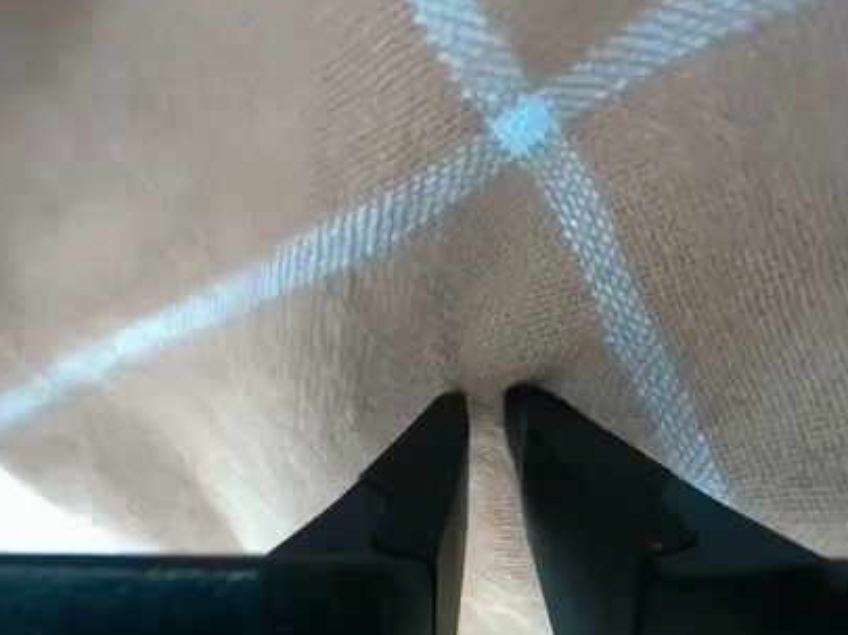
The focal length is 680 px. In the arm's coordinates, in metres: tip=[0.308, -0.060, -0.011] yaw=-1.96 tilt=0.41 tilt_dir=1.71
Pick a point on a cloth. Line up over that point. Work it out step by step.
Cloth: at (486, 413)
Going straight down, the gripper lands at: (495, 427)
Offset right in the image ≈ -0.002 m
Offset up in the image ≈ 0.004 m
Image right, in the arm's axes = (cos(yaw), sin(yaw)) = (cos(-1.96), sin(-1.96)) = (-0.379, -0.925)
Image up, in the arm's axes = (-sin(yaw), cos(yaw)) = (0.925, -0.379)
Move = offset right × image right + offset up × image up = -0.002 × (-0.379, -0.925) + 0.004 × (0.925, -0.379) = (0.004, 0.000) m
New position = tip + move = (0.308, -0.060) + (0.004, 0.000) = (0.312, -0.060) m
Distance to move = √(0.004² + 0.000²) = 0.004 m
Lined up to begin with (within 0.02 m)? 0.004 < 0.02, so yes
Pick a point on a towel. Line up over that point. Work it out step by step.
Towel: at (486, 371)
Going straight down, the gripper lands at: (495, 427)
Offset right in the image ≈ -0.001 m
Offset up in the image ≈ 0.011 m
Image right, in the arm's axes = (cos(yaw), sin(yaw)) = (cos(-1.96), sin(-1.96)) = (-0.379, -0.925)
Image up, in the arm's axes = (-sin(yaw), cos(yaw)) = (0.925, -0.379)
Move = offset right × image right + offset up × image up = -0.001 × (-0.379, -0.925) + 0.011 × (0.925, -0.379) = (0.011, -0.003) m
New position = tip + move = (0.308, -0.060) + (0.011, -0.003) = (0.319, -0.063) m
Distance to move = √(0.011² + (-0.003)²) = 0.011 m
Lined up to begin with (within 0.02 m)? 0.011 < 0.02, so yes
